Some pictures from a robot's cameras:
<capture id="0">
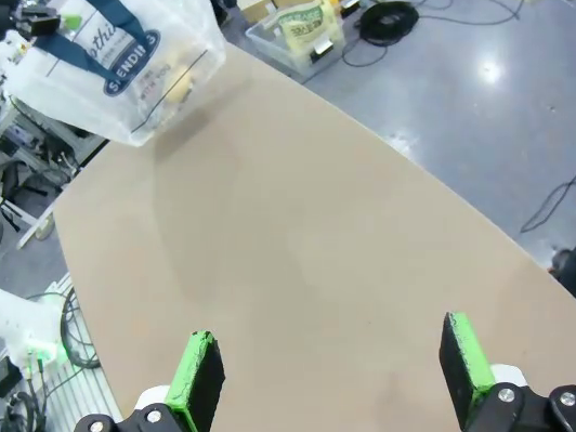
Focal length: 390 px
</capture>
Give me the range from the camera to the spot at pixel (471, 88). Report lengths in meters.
approximately 1.82 m
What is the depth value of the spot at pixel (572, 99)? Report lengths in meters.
approximately 1.60 m
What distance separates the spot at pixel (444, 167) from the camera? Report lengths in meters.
approximately 1.63 m
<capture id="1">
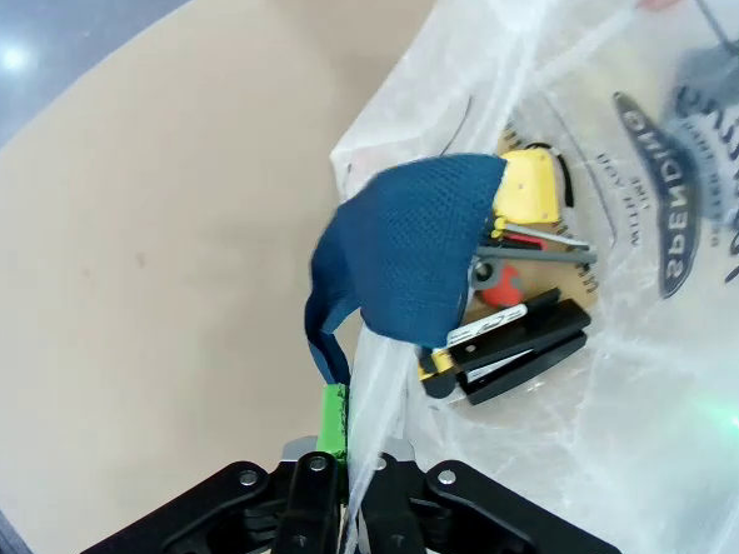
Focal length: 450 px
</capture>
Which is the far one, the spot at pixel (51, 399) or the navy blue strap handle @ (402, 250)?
the spot at pixel (51, 399)
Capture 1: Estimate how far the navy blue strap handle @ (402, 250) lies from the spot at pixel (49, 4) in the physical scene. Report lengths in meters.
approximately 1.76 m
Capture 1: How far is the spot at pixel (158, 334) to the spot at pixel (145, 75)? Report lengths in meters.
approximately 0.23 m
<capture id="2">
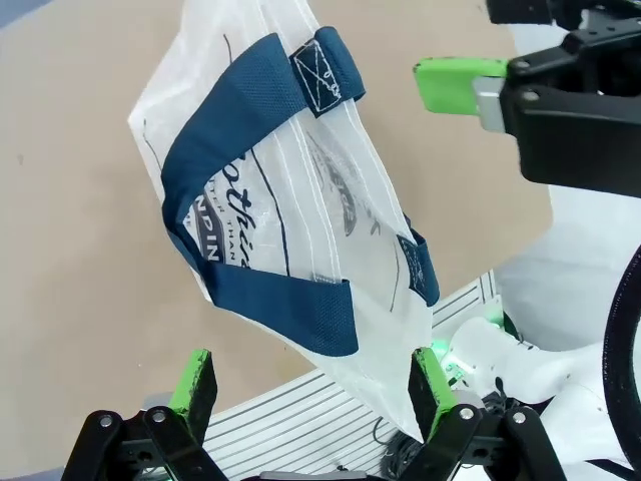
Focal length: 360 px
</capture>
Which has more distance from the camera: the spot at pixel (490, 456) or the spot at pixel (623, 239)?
the spot at pixel (623, 239)
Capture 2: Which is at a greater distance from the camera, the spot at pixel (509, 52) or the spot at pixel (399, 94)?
the spot at pixel (509, 52)
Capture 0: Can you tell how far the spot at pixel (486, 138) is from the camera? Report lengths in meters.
approximately 1.64 m
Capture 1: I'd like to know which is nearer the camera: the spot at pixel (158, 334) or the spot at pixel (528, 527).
the spot at pixel (528, 527)
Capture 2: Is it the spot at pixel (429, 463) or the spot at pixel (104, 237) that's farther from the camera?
the spot at pixel (104, 237)
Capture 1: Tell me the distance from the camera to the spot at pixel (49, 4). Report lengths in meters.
approximately 1.08 m
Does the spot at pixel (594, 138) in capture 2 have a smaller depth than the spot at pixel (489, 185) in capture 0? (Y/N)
Y
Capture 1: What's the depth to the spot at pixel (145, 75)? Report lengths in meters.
approximately 0.35 m
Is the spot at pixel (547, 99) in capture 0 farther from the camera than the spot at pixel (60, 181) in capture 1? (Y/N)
Y
